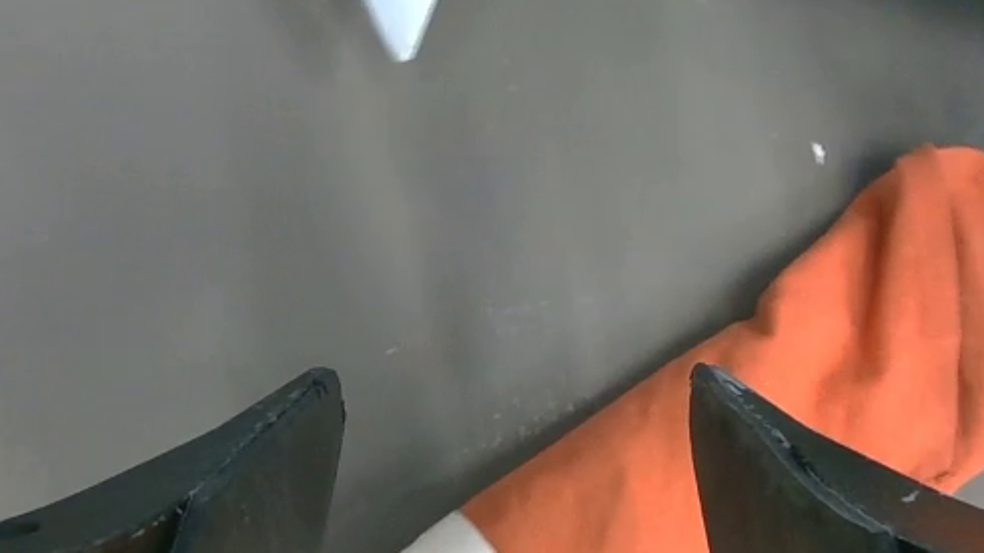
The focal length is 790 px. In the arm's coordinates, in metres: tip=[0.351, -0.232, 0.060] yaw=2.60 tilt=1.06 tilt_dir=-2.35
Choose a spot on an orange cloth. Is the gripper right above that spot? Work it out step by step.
Orange cloth: at (930, 329)
Spot straight below the gripper: (444, 390)
Offset right in the image ~ 0.132 m
Offset up in the image ~ 0.016 m
Image right, in the arm's axes = (cos(yaw), sin(yaw)) = (cos(2.60), sin(2.60)) = (-0.857, 0.516)
Image up, in the arm's axes = (-sin(yaw), cos(yaw)) = (-0.516, -0.857)
Move = offset right * image right + offset up * image up = 0.132 * (-0.857, 0.516) + 0.016 * (-0.516, -0.857) = (-0.121, 0.054) m
Goal = tip + move = (0.351, -0.232) + (-0.121, 0.054) = (0.230, -0.178) m
Length of the move = sqrt((-0.121)**2 + 0.054**2) = 0.133 m
Lined up (within 0.02 m)? 0.133 >= 0.02, so no
